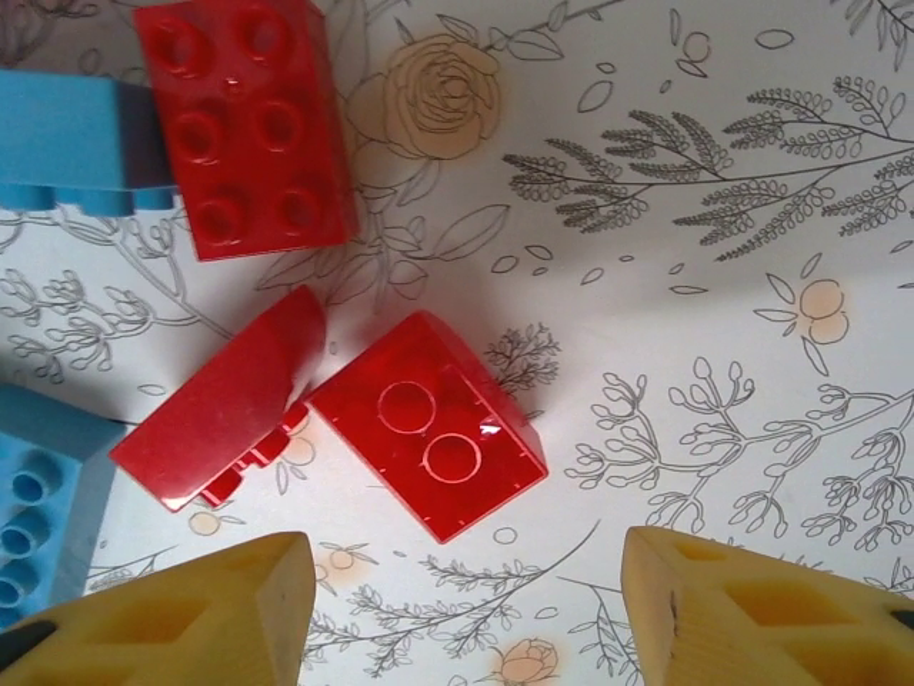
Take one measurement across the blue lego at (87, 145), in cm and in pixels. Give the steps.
Physical size ≈ 2.4 cm
Endpoints: (87, 77), (87, 213)
Size in pixels = 213 - 77 = 136 px
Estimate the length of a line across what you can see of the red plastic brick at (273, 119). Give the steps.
Physical size ≈ 3.3 cm
Endpoints: (167, 138), (335, 109)
Size in pixels = √((335 - 167)² + (138 - 109)²) = 170 px
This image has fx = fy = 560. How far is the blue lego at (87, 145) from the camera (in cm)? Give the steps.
Depth = focal length · physical size / size in pixels = 560 · 2.4 / 136 = 9.9 cm
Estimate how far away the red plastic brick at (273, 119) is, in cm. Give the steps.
Depth = focal length · physical size / size in pixels = 560 · 3.3 / 170 = 10.9 cm
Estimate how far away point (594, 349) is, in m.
0.14
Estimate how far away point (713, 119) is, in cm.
12.5
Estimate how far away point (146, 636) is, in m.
0.07
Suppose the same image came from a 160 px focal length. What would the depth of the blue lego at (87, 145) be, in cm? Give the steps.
Depth = focal length · physical size / size in pixels = 160 · 2.4 / 136 = 2.8 cm
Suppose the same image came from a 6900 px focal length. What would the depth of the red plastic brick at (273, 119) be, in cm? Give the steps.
Depth = focal length · physical size / size in pixels = 6900 · 3.3 / 170 = 133.9 cm
